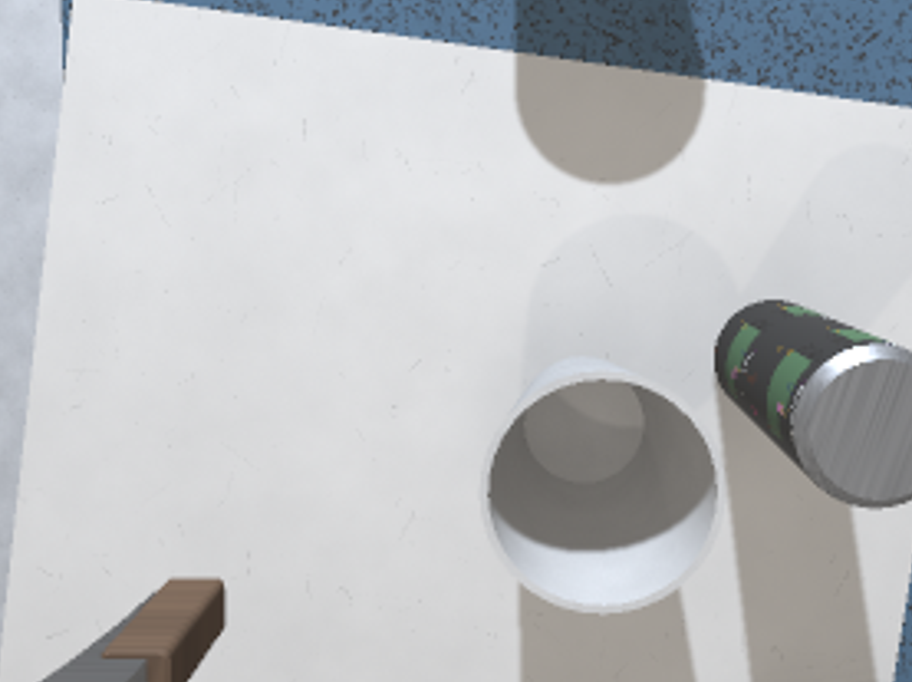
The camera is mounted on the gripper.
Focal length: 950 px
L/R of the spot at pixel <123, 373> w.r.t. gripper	left
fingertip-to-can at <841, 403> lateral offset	right: 9.1 cm
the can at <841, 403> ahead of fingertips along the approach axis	16.9 cm
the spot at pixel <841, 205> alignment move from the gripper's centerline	right: 13.5 cm; up: 5.0 cm
